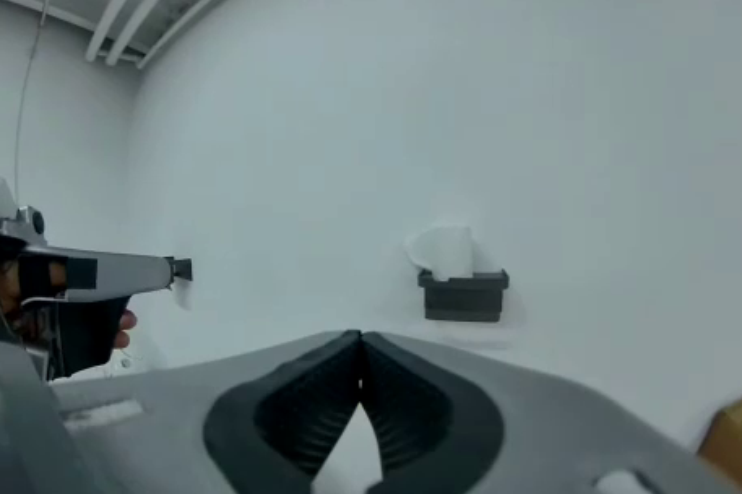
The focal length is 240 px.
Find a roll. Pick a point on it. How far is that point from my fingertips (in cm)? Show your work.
Where the fingertips would meet: pixel (337, 328), depth ≈ 10.7 cm
Roll: pixel (445, 251), depth ≈ 47.5 cm
Ahead = object depth - fingertip depth = 47.5 - 10.7 = 36.8 cm
Right of the fingertips ≈ 19.4 cm
Down from the fingertips ≈ 2.4 cm
Distance = √(ahead² + right² + down²) = √(36.8² + 19.4² + 2.4²) = 41.7 cm
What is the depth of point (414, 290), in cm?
55.4
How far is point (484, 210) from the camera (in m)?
0.499
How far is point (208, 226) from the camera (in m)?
0.916
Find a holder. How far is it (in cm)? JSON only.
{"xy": [466, 296], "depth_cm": 47.6}
